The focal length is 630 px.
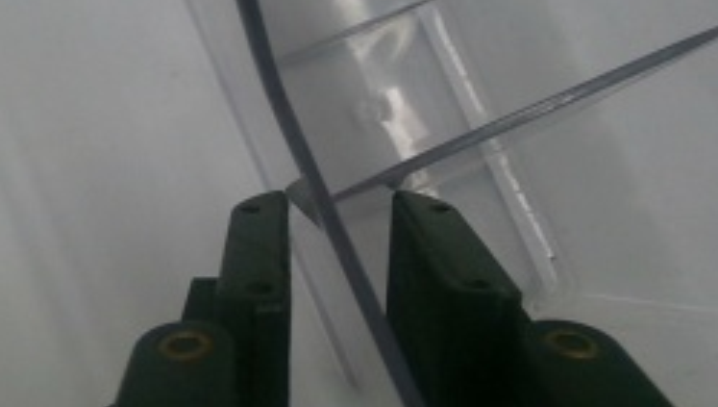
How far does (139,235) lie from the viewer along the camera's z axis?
5.63 inches

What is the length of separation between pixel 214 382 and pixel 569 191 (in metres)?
0.15

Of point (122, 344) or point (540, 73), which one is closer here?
point (122, 344)

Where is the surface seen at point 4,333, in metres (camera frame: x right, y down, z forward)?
(-0.080, 0.029, 0.130)

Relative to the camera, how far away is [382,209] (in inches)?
6.44

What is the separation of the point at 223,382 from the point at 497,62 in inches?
5.60

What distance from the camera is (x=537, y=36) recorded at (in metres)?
0.18

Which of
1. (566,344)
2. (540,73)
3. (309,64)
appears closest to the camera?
(566,344)

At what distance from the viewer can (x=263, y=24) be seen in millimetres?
160

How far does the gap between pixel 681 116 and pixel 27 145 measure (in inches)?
7.22

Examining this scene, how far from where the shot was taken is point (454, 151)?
17.3 centimetres

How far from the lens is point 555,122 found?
185 millimetres

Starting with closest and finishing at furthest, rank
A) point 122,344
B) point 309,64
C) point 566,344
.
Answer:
point 566,344
point 122,344
point 309,64

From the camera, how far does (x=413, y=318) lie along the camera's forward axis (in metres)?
0.09

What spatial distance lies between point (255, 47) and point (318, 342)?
0.07 m

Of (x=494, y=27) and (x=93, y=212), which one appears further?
(x=494, y=27)

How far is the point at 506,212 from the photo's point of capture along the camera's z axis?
179 millimetres

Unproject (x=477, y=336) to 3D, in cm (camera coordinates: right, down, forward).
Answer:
(1.4, 1.6, 7.6)

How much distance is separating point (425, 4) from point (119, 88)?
0.09m

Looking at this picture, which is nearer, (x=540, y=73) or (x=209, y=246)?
(x=209, y=246)

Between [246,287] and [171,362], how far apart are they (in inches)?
0.58

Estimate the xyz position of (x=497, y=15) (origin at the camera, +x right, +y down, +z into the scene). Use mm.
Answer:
(38, -52, 181)

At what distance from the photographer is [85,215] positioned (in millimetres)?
140
